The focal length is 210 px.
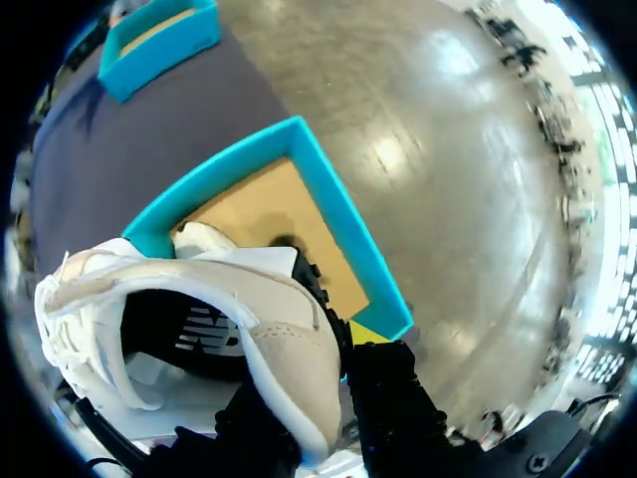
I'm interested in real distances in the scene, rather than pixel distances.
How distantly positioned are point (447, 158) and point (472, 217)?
0.60 m

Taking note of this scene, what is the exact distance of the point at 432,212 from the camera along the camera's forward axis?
148.1 centimetres

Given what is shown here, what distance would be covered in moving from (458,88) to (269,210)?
8.892ft

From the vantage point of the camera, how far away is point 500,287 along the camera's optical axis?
1958mm

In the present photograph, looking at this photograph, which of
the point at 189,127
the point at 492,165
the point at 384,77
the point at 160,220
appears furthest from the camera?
the point at 492,165

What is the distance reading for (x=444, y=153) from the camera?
151.6 centimetres

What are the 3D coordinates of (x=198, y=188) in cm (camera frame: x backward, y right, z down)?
(-25.0, -19.3, -8.1)

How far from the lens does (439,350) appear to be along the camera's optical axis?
5.402 feet

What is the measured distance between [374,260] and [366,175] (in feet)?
3.62

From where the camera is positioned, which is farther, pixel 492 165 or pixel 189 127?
pixel 492 165

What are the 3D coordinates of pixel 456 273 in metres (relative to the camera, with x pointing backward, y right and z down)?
(-1.620, 1.099, 0.253)

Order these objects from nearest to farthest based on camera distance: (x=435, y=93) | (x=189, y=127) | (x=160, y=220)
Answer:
1. (x=160, y=220)
2. (x=189, y=127)
3. (x=435, y=93)

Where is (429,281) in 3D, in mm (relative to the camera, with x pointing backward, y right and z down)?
(-1513, 764, 287)

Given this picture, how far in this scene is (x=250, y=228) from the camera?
1.174 ft

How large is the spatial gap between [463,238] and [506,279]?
1.25 metres

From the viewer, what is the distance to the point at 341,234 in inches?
14.14

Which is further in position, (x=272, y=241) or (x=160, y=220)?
(x=272, y=241)

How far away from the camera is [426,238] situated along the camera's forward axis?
58.02 inches

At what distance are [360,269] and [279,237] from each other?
6.28 inches

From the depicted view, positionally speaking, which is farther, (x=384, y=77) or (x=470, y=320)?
(x=470, y=320)

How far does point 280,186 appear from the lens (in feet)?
1.21

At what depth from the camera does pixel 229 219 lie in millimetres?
345

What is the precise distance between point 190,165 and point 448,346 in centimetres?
230.0
